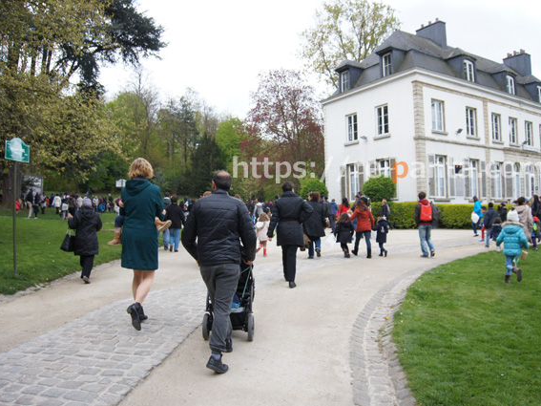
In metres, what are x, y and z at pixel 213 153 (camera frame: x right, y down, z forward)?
(-7.09, -6.13, 52.30)

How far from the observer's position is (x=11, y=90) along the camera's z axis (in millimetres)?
10701

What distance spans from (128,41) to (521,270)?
2501cm

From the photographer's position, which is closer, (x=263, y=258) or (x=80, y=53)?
(x=263, y=258)

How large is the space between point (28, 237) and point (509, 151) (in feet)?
106

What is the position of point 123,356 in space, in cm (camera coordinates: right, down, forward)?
(-154, 161, 440)

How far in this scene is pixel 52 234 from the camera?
15.6m

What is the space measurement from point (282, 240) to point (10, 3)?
8.50 meters

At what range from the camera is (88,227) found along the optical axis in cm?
895

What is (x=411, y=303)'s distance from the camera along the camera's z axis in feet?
21.9

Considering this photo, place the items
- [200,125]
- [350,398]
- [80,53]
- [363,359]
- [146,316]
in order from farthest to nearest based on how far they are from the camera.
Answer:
1. [200,125]
2. [80,53]
3. [146,316]
4. [363,359]
5. [350,398]

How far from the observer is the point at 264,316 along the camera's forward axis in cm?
619

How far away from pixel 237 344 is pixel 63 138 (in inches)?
488

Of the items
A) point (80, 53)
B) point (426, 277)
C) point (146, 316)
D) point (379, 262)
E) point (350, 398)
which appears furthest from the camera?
point (80, 53)

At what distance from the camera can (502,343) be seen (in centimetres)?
489

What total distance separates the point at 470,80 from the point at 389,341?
29.7 meters

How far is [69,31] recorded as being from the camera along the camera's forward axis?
1299 centimetres

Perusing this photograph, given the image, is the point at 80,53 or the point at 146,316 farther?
the point at 80,53

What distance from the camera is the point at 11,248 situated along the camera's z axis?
37.4 feet

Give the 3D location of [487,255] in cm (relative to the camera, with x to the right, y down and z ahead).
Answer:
(598, 145, 1195)

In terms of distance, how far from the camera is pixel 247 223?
4.49 m

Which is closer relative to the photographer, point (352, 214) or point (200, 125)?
point (352, 214)

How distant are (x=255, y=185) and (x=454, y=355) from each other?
4484 cm
